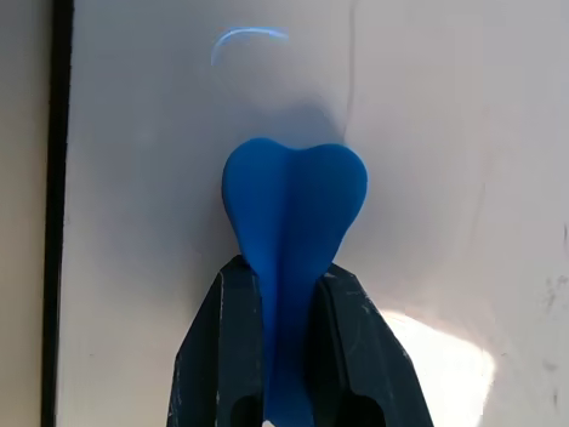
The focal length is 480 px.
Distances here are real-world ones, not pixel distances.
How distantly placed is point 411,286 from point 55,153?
119mm

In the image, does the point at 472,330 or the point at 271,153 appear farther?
the point at 472,330

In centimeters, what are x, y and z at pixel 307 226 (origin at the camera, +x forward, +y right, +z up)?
(11.4, 0.5, -0.3)

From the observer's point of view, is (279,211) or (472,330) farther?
(472,330)

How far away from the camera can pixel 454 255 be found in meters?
0.15

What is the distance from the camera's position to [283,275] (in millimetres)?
114

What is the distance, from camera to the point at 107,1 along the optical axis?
0.14 meters

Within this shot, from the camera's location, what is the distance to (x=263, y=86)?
142 mm

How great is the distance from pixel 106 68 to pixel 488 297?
0.453ft

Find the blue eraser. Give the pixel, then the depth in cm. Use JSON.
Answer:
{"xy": [292, 210], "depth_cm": 11.4}

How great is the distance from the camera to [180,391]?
0.266 ft

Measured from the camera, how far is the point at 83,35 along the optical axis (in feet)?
0.45

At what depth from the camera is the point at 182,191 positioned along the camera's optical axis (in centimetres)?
14.8

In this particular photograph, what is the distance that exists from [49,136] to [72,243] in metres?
0.04

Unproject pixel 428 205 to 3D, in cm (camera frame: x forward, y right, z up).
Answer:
(15.0, 4.4, 0.2)

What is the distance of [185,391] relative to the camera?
0.265ft

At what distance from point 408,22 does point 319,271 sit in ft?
0.25
